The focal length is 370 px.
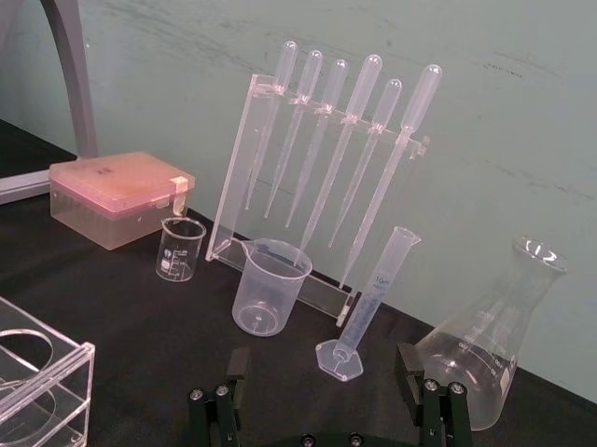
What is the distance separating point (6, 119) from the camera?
89.9 cm

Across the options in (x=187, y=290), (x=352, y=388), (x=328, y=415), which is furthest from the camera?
(x=187, y=290)

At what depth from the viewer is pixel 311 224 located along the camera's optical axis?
367 mm

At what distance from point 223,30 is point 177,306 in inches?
20.74

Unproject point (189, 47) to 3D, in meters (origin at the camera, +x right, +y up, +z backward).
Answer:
(-0.205, 0.333, -0.667)

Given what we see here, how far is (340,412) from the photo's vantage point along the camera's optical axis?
27.2 centimetres

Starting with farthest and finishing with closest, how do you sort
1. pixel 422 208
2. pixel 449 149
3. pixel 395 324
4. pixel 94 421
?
pixel 422 208 → pixel 449 149 → pixel 395 324 → pixel 94 421

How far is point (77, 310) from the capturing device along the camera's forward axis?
27.4cm

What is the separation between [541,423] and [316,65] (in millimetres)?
379

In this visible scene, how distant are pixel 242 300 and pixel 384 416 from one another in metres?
0.143

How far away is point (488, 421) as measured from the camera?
0.294m

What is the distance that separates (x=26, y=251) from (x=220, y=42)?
49.3 cm

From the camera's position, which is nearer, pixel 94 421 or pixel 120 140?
pixel 94 421

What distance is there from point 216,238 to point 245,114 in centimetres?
13.0

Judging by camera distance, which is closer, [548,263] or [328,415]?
[548,263]

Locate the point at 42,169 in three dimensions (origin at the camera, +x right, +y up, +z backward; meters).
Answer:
(-0.311, 0.073, -0.436)

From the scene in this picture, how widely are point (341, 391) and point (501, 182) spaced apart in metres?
0.438

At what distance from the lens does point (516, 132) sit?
0.536 m

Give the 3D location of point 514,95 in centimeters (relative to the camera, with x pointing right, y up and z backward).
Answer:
(30.4, 19.3, -52.2)

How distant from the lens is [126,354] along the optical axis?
256 millimetres

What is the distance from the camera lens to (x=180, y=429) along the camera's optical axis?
0.224 m

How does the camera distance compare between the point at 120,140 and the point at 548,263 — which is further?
the point at 120,140

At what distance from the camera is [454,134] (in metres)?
0.565
